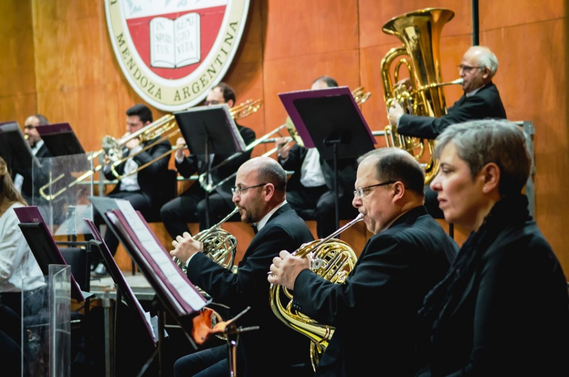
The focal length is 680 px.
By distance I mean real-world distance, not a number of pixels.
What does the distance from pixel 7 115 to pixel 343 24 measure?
4401mm

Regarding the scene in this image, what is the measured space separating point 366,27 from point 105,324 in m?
3.39

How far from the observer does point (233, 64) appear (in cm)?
654

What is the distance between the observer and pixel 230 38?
6.48 meters

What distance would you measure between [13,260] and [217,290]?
1.61 m

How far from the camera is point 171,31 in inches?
269

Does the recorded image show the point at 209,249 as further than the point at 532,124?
No

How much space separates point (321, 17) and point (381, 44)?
64 centimetres

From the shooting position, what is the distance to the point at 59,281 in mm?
2930

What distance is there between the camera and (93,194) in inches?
271

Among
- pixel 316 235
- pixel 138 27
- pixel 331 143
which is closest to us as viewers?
pixel 331 143

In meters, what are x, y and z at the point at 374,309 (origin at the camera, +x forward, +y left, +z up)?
(2.18, -0.29, -0.39)

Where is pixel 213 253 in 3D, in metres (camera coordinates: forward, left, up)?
(3.26, 0.34, -0.31)

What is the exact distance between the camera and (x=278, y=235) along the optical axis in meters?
2.88

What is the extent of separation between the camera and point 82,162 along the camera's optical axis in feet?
17.8

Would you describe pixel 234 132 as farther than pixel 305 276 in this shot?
Yes

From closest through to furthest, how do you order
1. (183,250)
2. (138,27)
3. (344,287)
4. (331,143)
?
(344,287) < (183,250) < (331,143) < (138,27)

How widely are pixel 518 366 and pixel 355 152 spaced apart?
2873mm

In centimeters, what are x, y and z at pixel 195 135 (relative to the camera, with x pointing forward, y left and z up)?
(510, 67, 40)

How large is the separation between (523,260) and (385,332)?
714 millimetres

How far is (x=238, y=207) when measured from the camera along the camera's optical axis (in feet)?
10.4

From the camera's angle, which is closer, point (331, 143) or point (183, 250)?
point (183, 250)

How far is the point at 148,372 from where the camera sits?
4.84 meters
